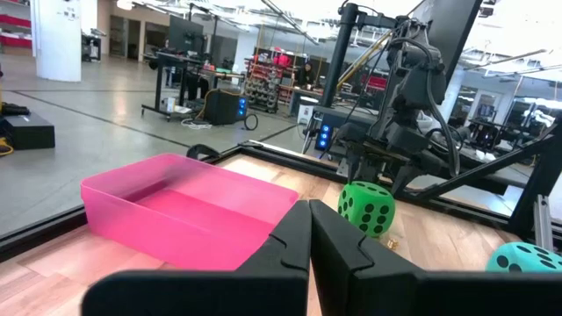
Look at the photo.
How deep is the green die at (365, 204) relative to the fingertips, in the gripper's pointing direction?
32.2 centimeters
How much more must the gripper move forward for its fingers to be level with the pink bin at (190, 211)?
30.9 centimeters
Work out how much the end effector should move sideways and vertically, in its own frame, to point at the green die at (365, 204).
12.5 centimeters right / 17.4 centimeters down
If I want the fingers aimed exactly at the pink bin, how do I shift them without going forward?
16.3 centimeters left / 18.1 centimeters down
